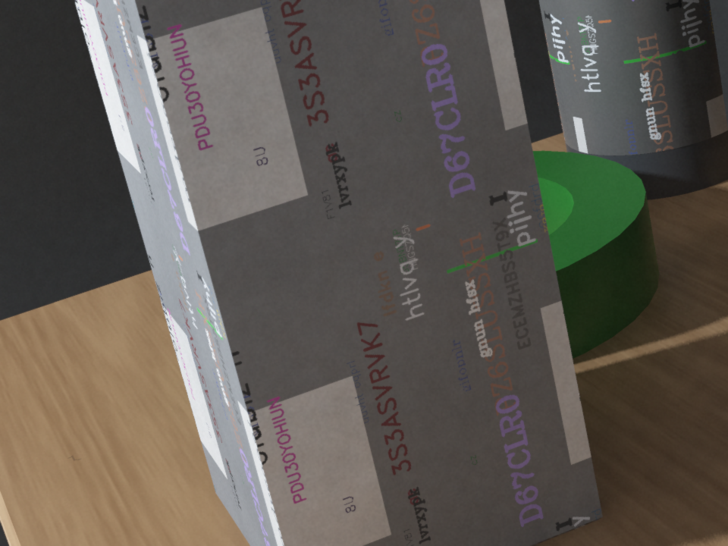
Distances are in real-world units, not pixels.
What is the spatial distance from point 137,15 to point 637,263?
0.19 metres

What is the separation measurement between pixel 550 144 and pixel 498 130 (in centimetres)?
27.1

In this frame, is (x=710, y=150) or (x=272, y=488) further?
(x=710, y=150)

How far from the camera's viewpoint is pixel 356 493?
12.32 inches

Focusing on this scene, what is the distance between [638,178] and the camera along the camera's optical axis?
447 mm

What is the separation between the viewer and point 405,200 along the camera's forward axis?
0.983ft

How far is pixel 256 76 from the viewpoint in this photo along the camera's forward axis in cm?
28.4

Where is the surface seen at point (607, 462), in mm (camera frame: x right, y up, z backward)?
(53, -41, -356)

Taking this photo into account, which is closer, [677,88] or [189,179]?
[189,179]

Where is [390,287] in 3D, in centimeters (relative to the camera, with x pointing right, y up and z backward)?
(0.5, -0.3, -30.4)

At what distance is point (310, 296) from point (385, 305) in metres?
0.01

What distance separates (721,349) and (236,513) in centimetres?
12.4

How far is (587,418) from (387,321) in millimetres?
89

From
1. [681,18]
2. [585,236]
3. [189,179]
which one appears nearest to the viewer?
[189,179]

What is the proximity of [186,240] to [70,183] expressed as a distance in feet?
0.94

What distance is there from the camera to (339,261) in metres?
0.30

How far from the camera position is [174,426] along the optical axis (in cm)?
42.2

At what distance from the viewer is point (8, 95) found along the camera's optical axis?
56.3 cm

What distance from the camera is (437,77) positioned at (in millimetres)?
295

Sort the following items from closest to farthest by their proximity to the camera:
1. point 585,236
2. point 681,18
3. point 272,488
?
point 272,488, point 585,236, point 681,18

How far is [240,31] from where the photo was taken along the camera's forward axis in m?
0.28

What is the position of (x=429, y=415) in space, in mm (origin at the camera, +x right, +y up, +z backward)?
(13, -27, -314)
